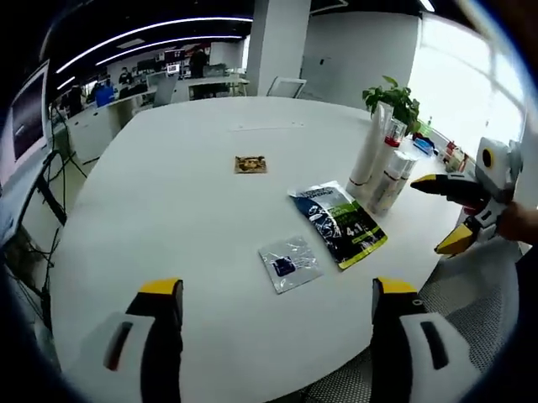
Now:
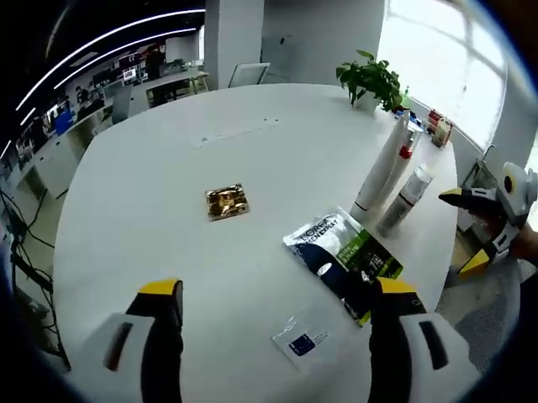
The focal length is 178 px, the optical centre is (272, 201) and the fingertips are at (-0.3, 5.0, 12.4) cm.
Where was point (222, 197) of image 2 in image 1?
[248, 161]
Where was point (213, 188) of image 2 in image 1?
[242, 156]
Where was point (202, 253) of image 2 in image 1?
[224, 190]
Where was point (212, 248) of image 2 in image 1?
[233, 189]
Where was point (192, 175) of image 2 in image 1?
[227, 146]
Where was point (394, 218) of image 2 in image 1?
[380, 193]
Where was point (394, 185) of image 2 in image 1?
[383, 167]
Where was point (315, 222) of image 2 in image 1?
[315, 188]
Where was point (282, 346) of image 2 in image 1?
[269, 268]
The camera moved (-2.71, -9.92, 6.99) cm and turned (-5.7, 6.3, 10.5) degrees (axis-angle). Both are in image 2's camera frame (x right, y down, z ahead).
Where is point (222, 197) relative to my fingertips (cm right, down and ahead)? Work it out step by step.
In image 1: (248, 161)
Lens distortion: small
Without the rotation = (248, 161) rotated by (5.7, -6.3, -10.5) degrees = (218, 148)
Parallax in y = 148 - 197 = -49 px
Pixels from centre = 148 - 201 = -53 px
Depth = (focal length * move down - pixels from centre * move ahead) / parallax = (178 * (-9.92) - (-53) * 6.99) / (-49) = (-1765.76 - (-370.47)) / (-49) = -1395.29 / (-49) = 28.5 cm
Right of the camera ~ -8.2 cm
Down from the camera ~ -0.6 cm
Offset = (right, down, depth) - fingertips = (-8.2, -0.6, 28.5) - (-0.3, 5.0, 12.4) = (-7.9, -5.6, 16.1) cm
If I closed now, would that point be between the fingertips? no
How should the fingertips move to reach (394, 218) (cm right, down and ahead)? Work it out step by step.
In image 1: (380, 193)
Lens distortion: too large to triangulate
Depth by eye ~ 21.6 cm
Right of the camera ~ 18.0 cm
Down from the camera ~ 2.6 cm
Offset = (right, down, depth) - fingertips = (18.0, 2.6, 21.6) - (-0.3, 5.0, 12.4) = (18.3, -2.4, 9.2) cm
If I closed now, would that point be between the fingertips? no
